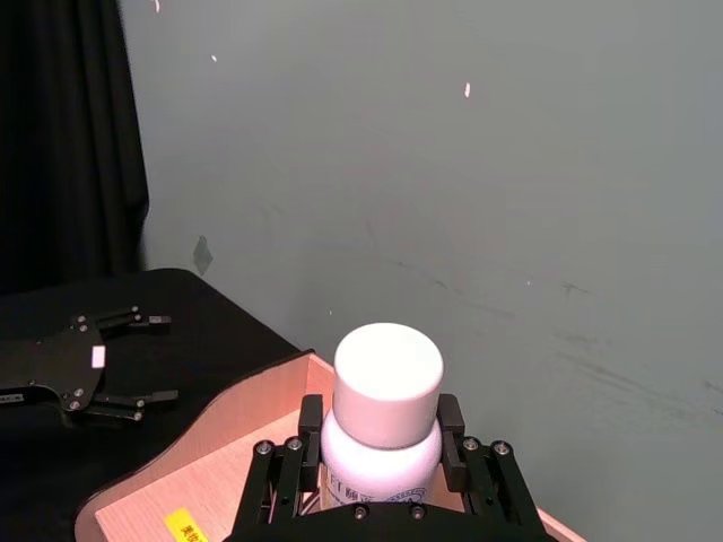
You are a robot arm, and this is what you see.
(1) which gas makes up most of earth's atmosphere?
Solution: nitrogen
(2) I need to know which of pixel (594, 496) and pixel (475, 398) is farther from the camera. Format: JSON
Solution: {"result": "pixel (475, 398)"}
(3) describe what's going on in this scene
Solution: a black gripper is holding a white bottle above or beside a light wooden tray or box with a yellow label on it. another black gripper sits to the left over a black surface, with a dark curtain behind it. the background is a plain grey wall with some scuffs and chips.
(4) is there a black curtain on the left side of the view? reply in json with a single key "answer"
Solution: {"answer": "yes"}
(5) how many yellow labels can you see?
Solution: just one
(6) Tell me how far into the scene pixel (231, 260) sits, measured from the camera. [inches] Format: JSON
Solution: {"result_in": 29.3}
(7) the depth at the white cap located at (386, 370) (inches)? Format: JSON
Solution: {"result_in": 5.3}
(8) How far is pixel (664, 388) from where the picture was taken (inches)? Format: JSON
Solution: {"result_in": 12.9}
